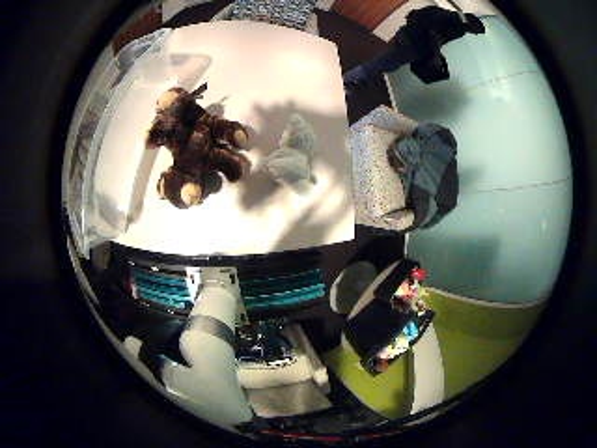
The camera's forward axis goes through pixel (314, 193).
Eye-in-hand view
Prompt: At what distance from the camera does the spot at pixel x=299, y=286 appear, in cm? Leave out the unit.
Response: 34.5

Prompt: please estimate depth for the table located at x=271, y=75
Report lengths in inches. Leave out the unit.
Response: 12.3

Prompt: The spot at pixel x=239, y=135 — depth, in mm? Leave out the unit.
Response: 217

